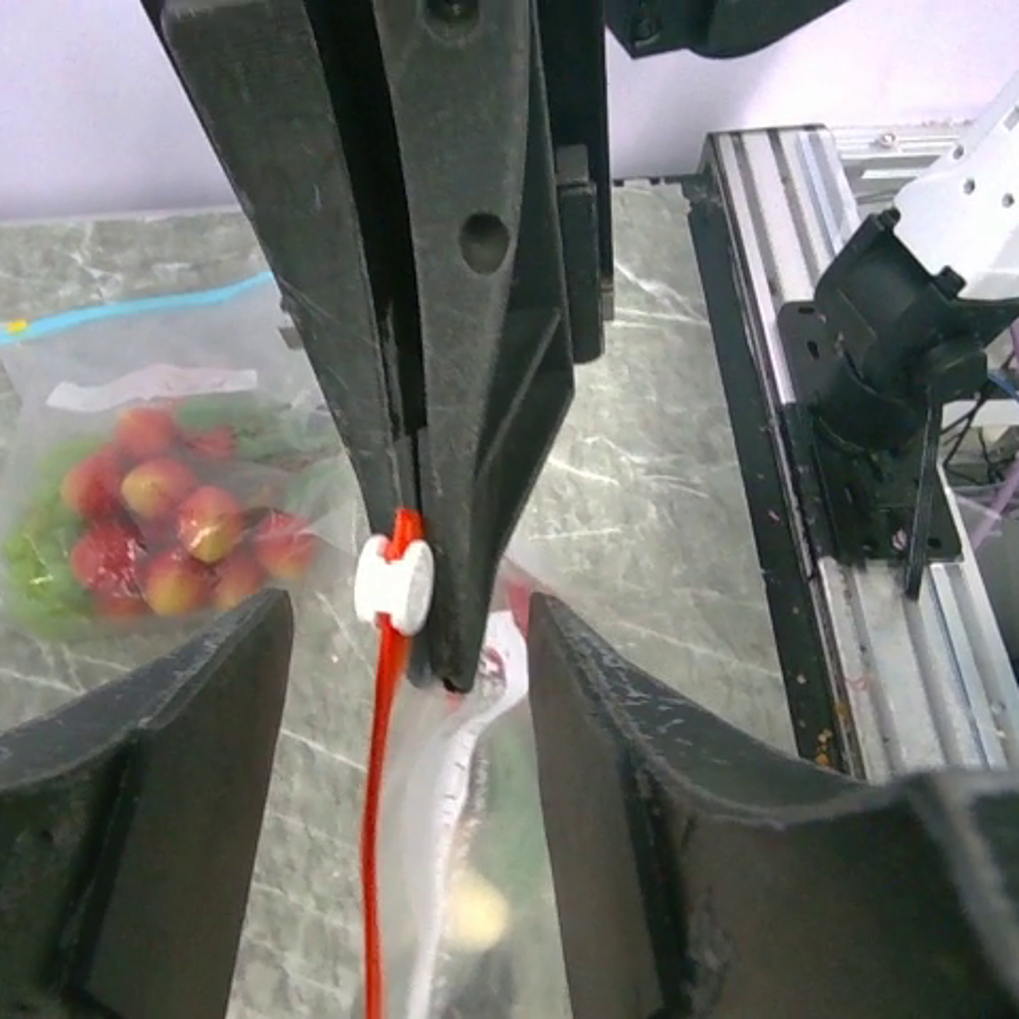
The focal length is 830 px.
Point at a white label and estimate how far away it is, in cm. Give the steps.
Position in the image: (158, 381)
Endpoints: (47, 399), (253, 370)
Span in pixels = sqrt((253 - 47)^2 + (399 - 370)^2) = 208 px
True span: about 12.3 cm
Distance from the camera = focal length * true span / span in pixels = 830 * 12.3 / 208 = 49.1 cm
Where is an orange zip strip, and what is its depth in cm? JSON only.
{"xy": [393, 646], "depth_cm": 14.4}
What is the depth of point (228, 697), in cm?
11.4
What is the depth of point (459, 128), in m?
0.123
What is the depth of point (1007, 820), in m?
0.035
